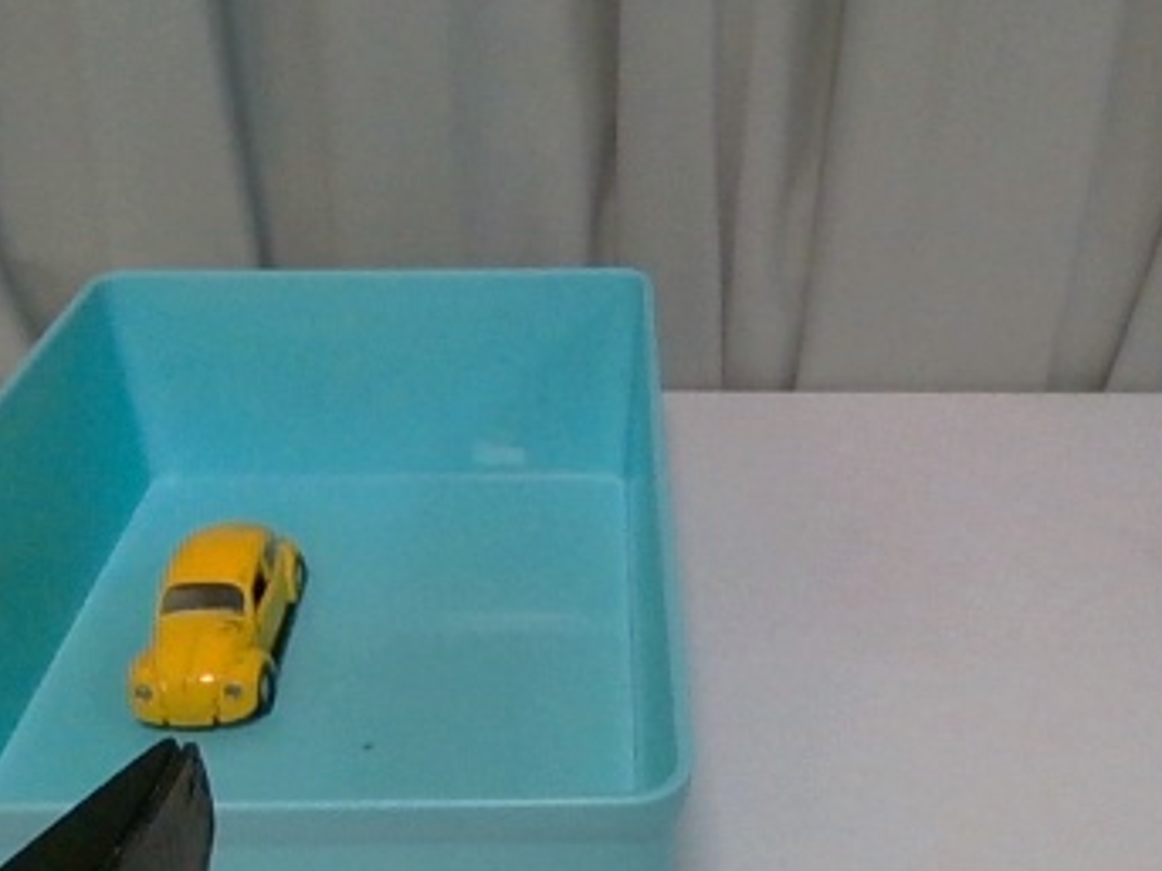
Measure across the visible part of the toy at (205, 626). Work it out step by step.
Physical size ≈ 4.3 cm
Opposite edges: (158, 614), (279, 646)
Size in the image = √((279 − 158)² + (646 − 614)²) = 125 px
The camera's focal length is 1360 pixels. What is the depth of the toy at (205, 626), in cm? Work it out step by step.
Distance = focal length × physical size / size in the image = 1360 × 4.3 / 125 = 46.8 cm
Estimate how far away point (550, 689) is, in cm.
48.8
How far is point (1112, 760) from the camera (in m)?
0.47
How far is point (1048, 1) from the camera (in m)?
0.57
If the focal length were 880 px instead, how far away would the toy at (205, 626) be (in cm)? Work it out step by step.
Distance = focal length × physical size / size in the image = 880 × 4.3 / 125 = 30.3 cm
